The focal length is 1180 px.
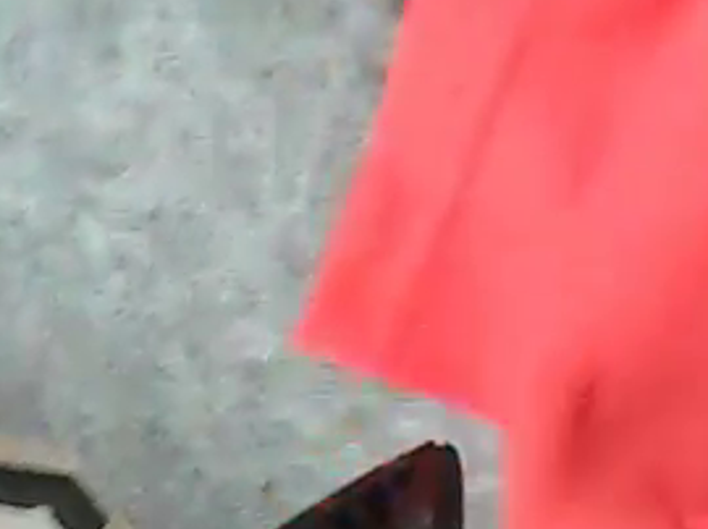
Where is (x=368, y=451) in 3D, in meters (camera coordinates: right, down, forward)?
(0.003, 0.036, 0.229)

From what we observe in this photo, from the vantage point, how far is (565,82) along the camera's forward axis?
18.2 centimetres

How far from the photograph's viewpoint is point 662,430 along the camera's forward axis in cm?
20.8

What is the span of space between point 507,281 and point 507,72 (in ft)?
0.123

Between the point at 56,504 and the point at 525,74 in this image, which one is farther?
the point at 56,504

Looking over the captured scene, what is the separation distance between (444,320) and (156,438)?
66 millimetres

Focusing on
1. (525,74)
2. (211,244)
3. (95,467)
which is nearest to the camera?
(525,74)

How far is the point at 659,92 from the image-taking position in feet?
0.582

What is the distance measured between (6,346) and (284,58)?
83 mm

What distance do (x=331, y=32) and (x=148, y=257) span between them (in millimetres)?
56

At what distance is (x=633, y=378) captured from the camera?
20.3 centimetres

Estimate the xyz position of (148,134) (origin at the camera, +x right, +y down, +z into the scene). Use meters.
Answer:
(-0.033, -0.021, 0.205)

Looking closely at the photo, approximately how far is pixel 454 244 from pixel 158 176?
0.051 metres

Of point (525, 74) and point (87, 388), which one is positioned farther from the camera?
point (87, 388)

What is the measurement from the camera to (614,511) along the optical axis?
0.708 feet

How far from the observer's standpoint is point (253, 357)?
0.734 feet

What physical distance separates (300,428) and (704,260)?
3.36 inches

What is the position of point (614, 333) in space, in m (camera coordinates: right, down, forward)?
(0.044, 0.012, 0.197)

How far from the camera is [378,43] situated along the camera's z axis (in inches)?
7.35

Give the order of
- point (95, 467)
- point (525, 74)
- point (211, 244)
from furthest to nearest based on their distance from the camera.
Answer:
point (95, 467) → point (211, 244) → point (525, 74)

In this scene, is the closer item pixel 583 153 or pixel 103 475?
pixel 583 153

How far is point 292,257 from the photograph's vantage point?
21.1cm

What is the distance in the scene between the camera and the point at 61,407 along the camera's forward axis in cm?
24.0
